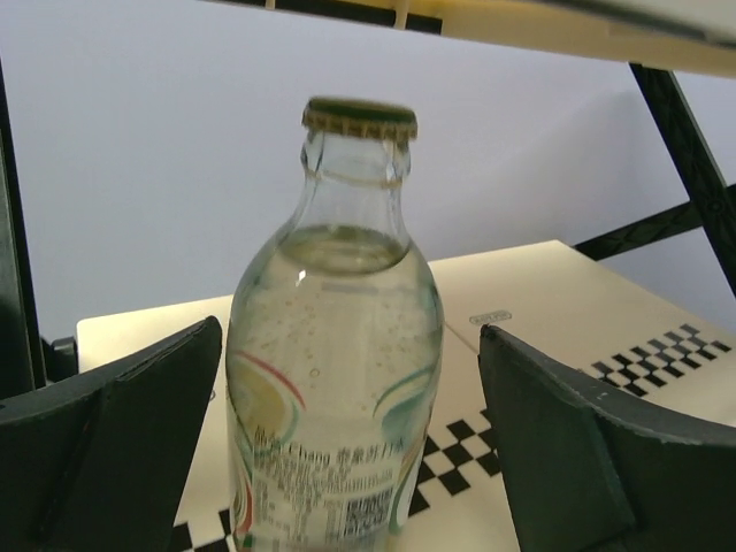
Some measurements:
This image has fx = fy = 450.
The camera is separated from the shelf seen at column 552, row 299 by 38.2 cm.
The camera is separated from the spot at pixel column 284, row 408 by 11.1 cm.
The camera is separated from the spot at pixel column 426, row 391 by 11.9 cm.
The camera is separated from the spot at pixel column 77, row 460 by 7.7 cm.
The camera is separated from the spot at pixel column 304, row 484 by 11.8 cm.
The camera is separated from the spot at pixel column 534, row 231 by 52.1 cm.
